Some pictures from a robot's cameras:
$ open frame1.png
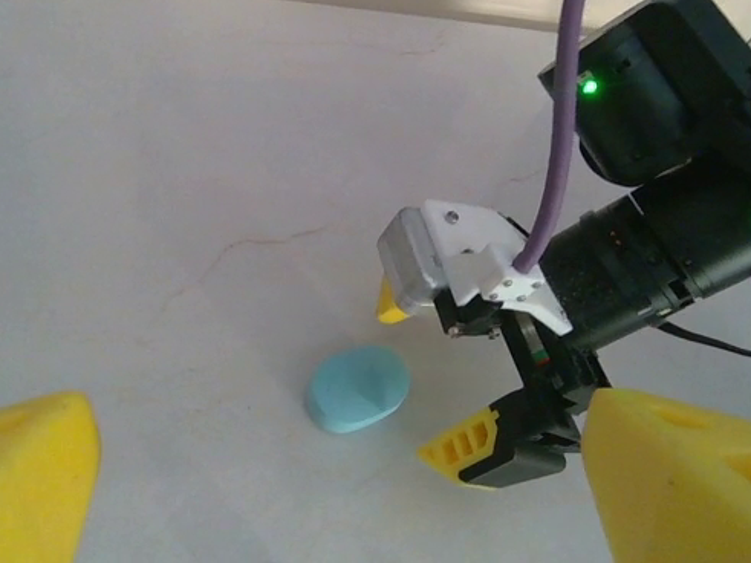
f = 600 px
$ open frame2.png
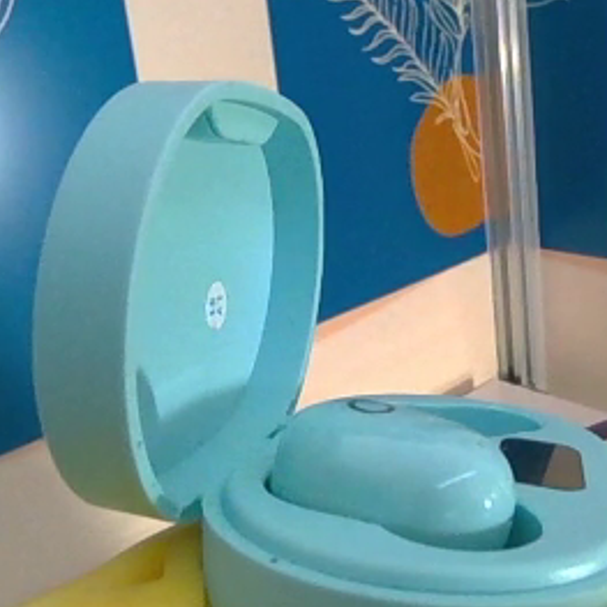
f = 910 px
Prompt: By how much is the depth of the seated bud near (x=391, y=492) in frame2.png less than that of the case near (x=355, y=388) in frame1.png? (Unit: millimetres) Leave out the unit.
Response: 263

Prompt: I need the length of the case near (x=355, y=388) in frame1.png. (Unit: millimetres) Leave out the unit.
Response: 63

